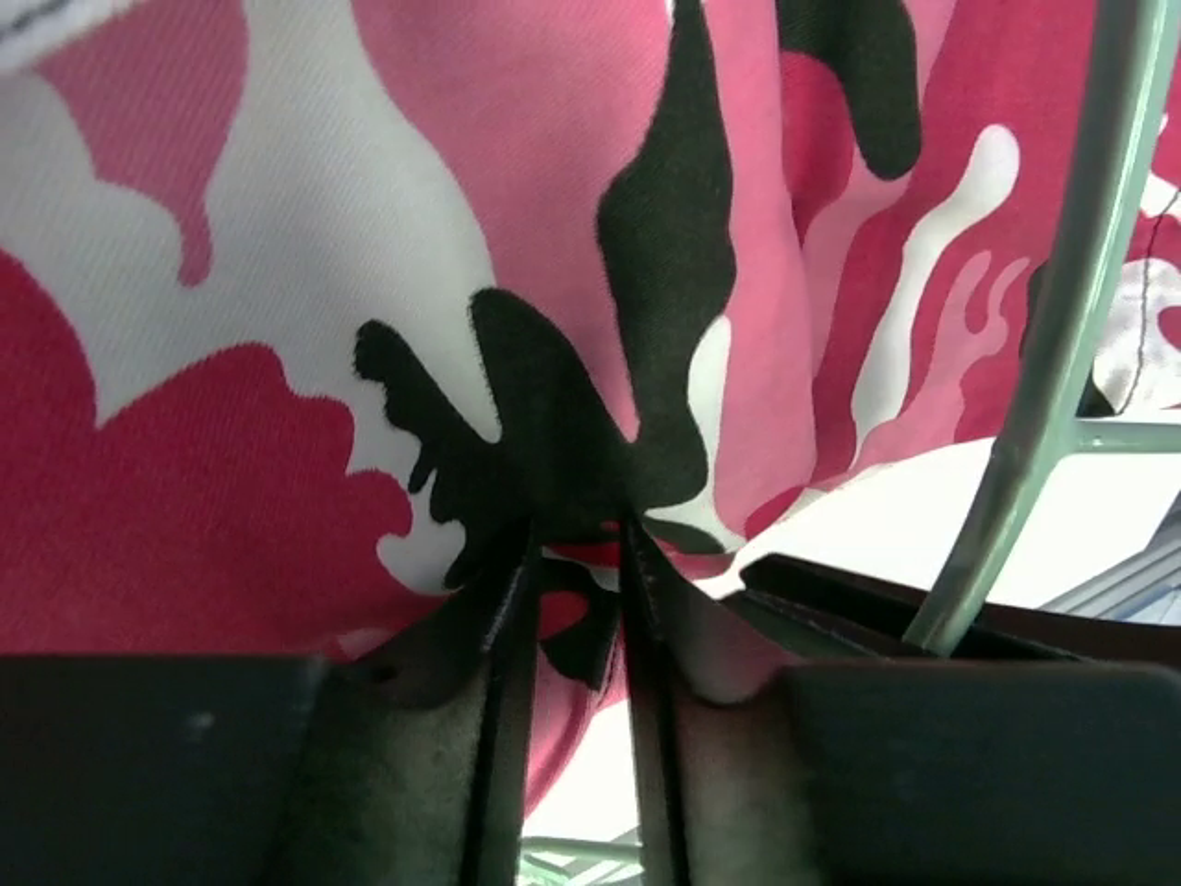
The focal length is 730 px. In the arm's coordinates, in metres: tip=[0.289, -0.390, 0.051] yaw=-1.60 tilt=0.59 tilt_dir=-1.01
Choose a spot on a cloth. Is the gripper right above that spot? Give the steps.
Cloth: at (375, 281)
Spot straight below the gripper: (575, 535)
Gap right in the image ~ -0.035 m
Gap up in the image ~ 0.064 m
Image right, in the arm's axes = (cos(yaw), sin(yaw)) = (cos(-1.60), sin(-1.60)) = (-0.029, -1.000)
Image up, in the arm's axes = (-sin(yaw), cos(yaw)) = (1.000, -0.029)
Move = gap right * image right + gap up * image up = -0.035 * (-0.029, -1.000) + 0.064 * (1.000, -0.029) = (0.065, 0.033) m
Goal = tip + move = (0.289, -0.390) + (0.065, 0.033) = (0.354, -0.357) m
Distance to move = sqrt(0.065**2 + 0.033**2) = 0.073 m
Lined up (within 0.02 m)? 0.073 >= 0.02, so no
